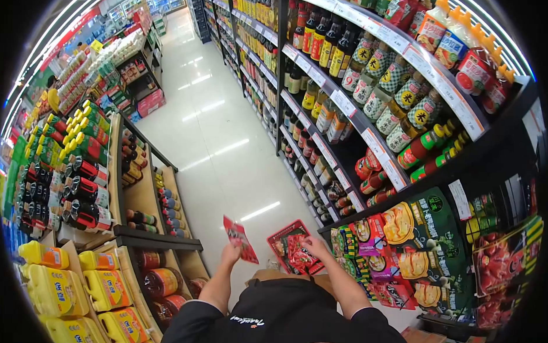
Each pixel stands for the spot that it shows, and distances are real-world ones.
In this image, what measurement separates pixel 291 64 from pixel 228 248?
88.2 cm

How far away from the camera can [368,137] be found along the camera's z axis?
0.493 m

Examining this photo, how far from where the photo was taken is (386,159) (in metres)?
0.456

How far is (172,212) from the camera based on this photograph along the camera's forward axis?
1164 millimetres

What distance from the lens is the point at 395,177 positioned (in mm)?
439

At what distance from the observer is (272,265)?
120.5 cm

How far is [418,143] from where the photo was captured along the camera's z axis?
1.169ft

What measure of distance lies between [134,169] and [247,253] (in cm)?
82.8

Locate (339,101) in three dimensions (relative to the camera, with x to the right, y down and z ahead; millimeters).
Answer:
(219, -234, 546)

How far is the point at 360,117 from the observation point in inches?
19.77

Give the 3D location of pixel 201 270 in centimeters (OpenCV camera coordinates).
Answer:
(-52.6, 71.6, 109.8)

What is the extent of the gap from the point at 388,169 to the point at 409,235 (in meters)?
0.209

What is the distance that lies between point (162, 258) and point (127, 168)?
0.585 metres

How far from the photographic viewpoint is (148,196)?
0.905 metres

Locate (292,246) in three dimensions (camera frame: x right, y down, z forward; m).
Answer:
(0.131, 0.534, 1.203)

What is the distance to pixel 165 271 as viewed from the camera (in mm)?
656
